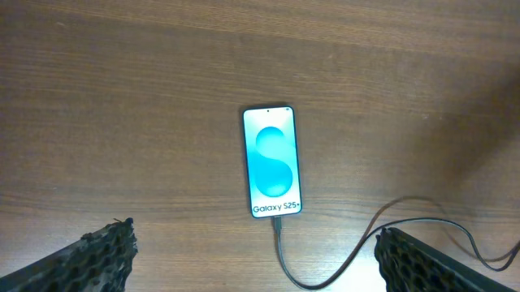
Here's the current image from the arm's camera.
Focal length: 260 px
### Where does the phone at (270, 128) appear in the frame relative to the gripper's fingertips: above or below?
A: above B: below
A

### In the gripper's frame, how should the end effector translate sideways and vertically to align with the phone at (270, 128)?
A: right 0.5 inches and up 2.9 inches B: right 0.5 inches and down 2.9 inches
B

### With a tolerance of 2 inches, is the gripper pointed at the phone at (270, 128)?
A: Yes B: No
B

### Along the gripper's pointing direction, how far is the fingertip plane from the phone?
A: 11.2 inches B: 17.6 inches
A

